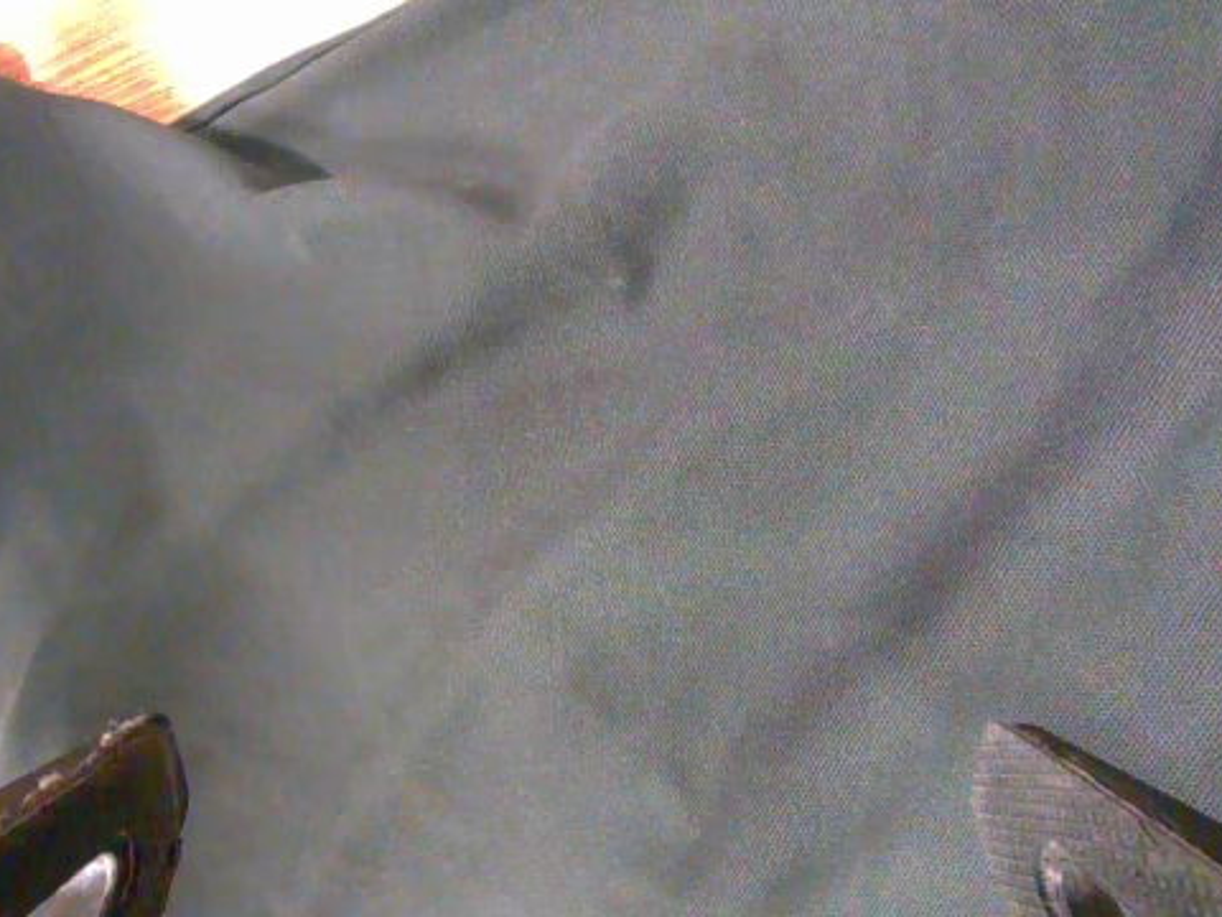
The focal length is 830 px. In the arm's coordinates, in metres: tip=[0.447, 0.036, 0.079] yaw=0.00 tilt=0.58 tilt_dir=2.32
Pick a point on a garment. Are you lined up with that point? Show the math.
Garment: pixel (675, 398)
Where the gripper would land: (769, 614)
Gap right in the picture ≈ -0.021 m
Gap up in the picture ≈ 0.046 m
Picture right, in the arm's axes = (cos(yaw), sin(yaw)) = (cos(0.00), sin(0.00)) = (1.000, 0.000)
Picture up, in the arm's axes = (-sin(yaw), cos(yaw)) = (0.000, 1.000)
Move = gap right × picture right + gap up × picture up = -0.021 × (1.000, 0.000) + 0.046 × (0.000, 1.000) = (-0.021, 0.046) m
Goal = tip + move = (0.447, 0.036) + (-0.021, 0.046) = (0.426, 0.082) m
Distance to move = √((-0.021)² + 0.046²) = 0.051 m
Lined up (within 0.02 m)? 0.051 ≥ 0.02, so no
